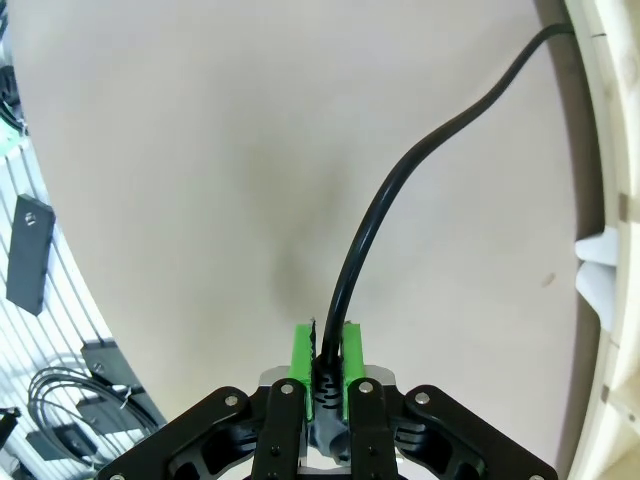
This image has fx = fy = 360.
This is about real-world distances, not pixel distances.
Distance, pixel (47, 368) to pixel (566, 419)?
68.5 centimeters
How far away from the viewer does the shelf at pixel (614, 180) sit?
19.5 centimeters
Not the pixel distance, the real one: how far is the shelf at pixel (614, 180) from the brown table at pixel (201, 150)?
28.6 centimeters
